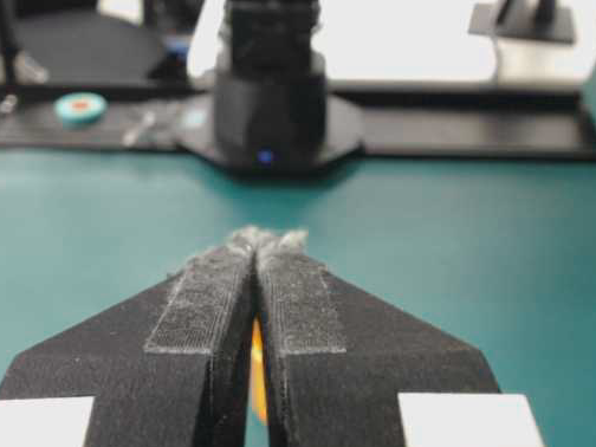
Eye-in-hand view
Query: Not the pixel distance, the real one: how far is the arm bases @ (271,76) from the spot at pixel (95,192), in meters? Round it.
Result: I get 0.20 m.
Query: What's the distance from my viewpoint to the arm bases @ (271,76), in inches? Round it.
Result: Estimated at 28 in.
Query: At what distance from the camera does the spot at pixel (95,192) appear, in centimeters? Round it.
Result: 74 cm from the camera.
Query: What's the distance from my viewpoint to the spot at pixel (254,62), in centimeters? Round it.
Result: That's 72 cm.
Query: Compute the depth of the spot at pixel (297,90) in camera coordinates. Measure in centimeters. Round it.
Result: That's 73 cm.
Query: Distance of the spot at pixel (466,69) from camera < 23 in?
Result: No
